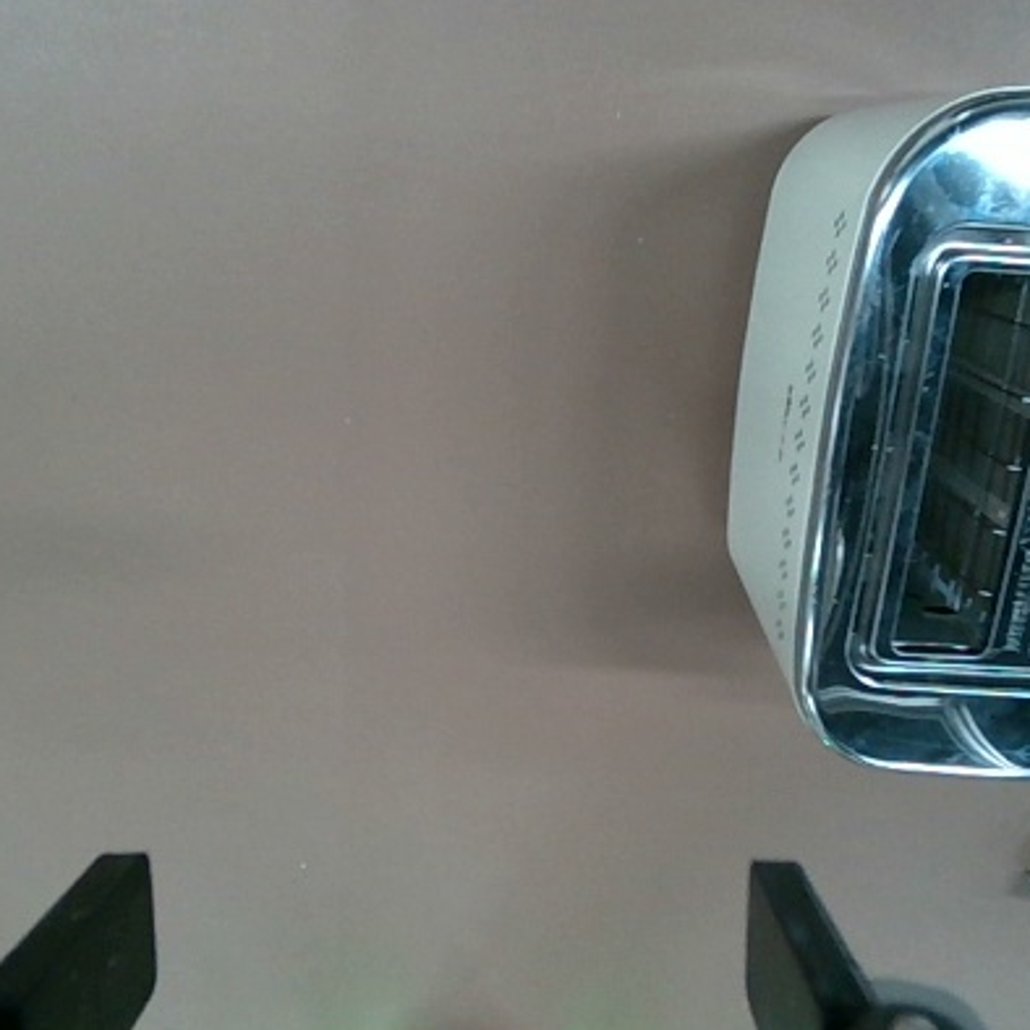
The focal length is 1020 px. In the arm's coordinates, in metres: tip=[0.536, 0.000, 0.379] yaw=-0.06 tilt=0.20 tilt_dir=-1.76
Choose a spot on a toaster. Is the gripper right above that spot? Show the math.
Toaster: pixel (1028, 320)
Going straight down, the gripper lands at: (516, 400)
Offset right in the picture ≈ 0.180 m
Offset up in the picture ≈ 0.061 m
Picture right, in the arm's axes = (cos(yaw), sin(yaw)) = (cos(-0.06), sin(-0.06)) = (0.998, -0.060)
Picture up, in the arm's axes = (-sin(yaw), cos(yaw)) = (0.060, 0.998)
Move = offset right × picture right + offset up × picture up = 0.180 × (0.998, -0.060) + 0.061 × (0.060, 0.998) = (0.183, 0.050) m
Goal = tip + move = (0.536, 0.000) + (0.183, 0.050) = (0.719, 0.050) m
Distance to move = √(0.183² + 0.050²) = 0.190 m
Lined up (within 0.02 m)? 0.190 ≥ 0.02, so no
